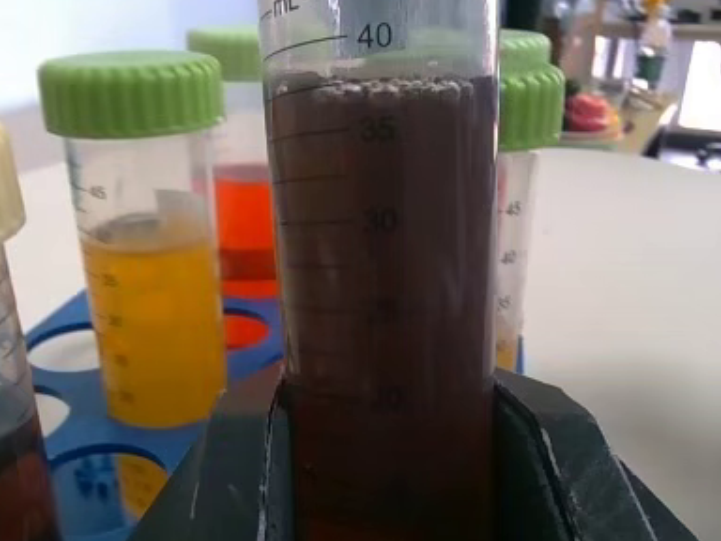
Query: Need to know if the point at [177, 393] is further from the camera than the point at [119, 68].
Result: Yes
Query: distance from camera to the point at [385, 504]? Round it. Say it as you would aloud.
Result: Eight centimetres
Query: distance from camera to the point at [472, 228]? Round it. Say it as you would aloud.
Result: Eight centimetres
